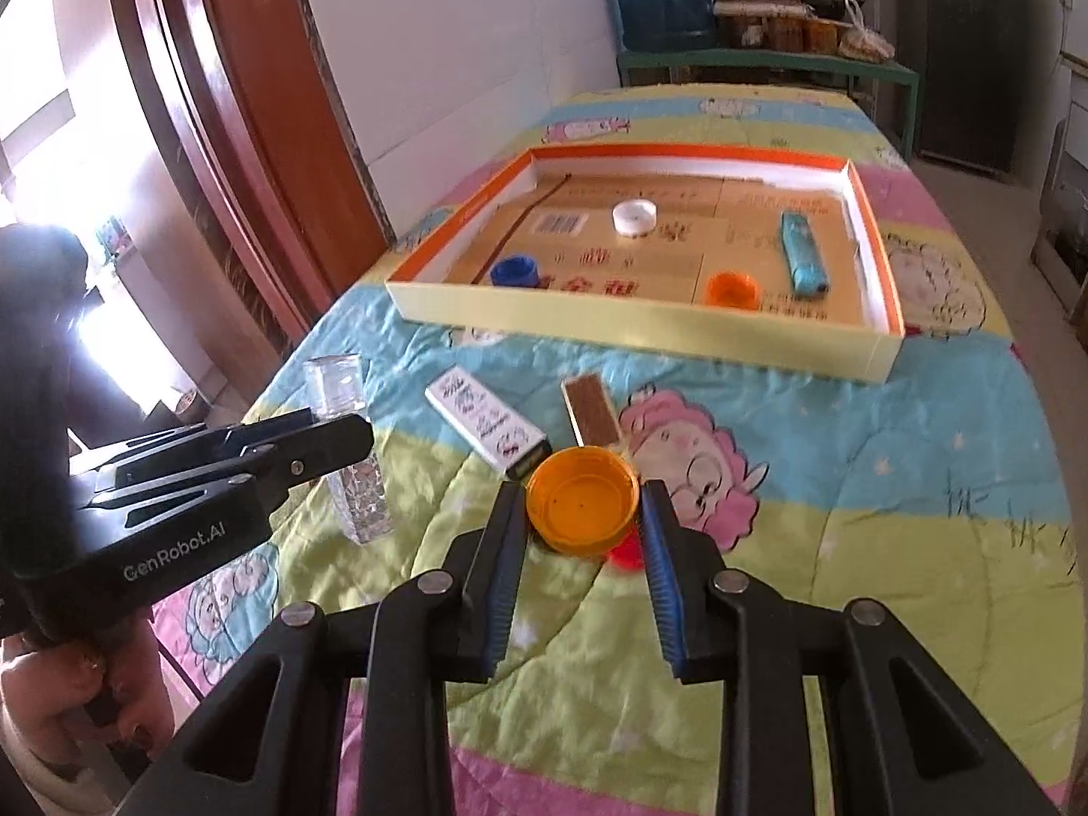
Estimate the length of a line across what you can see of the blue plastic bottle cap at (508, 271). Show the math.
Actual size ≈ 3.2 cm
Endpoints: (490, 271), (538, 271)
Apparent size = 538 - 490 = 48 px
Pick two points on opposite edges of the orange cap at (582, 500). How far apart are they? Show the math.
Actual size ≈ 3.0 cm
Endpoints: (579, 556), (585, 446)
Apparent size = √((585 - 579)² + (556 - 446)²) = 110 px
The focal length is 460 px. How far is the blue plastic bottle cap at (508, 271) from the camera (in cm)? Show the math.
Depth = focal length · actual size / apparent size = 460 · 3.2 / 48 = 30.7 cm
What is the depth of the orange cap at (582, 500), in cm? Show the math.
Depth = focal length · actual size / apparent size = 460 · 3.0 / 110 = 12.5 cm
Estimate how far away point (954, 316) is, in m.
0.22
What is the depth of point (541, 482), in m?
0.12
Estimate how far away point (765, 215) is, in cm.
31.1
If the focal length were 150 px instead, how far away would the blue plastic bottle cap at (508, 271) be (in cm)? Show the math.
Depth = focal length · actual size / apparent size = 150 · 3.2 / 48 = 10.0 cm
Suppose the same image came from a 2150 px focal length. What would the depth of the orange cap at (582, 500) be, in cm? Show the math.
Depth = focal length · actual size / apparent size = 2150 · 3.0 / 110 = 58.6 cm
